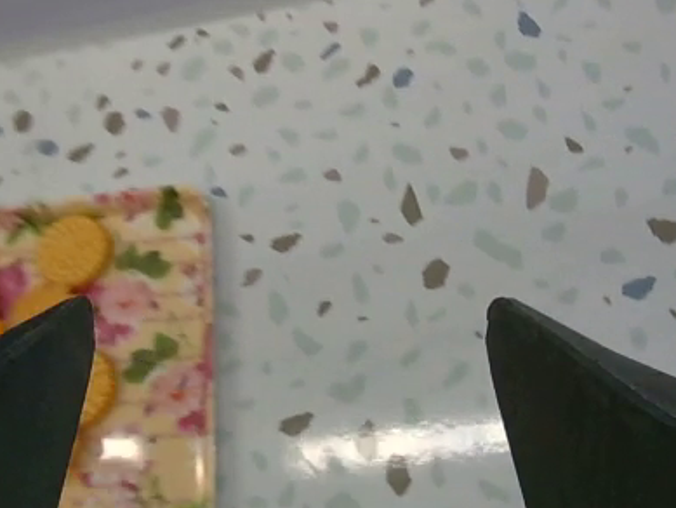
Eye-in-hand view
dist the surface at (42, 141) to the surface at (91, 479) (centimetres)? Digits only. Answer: 23.1
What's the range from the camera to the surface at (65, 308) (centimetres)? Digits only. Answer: 13.3
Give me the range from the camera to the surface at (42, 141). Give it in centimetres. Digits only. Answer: 46.1
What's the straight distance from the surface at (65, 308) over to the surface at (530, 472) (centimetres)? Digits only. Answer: 9.4
